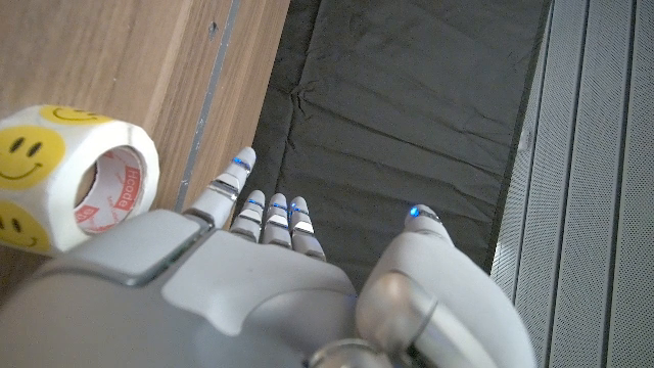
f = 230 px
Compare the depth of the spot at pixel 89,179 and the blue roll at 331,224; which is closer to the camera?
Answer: Blue roll not found
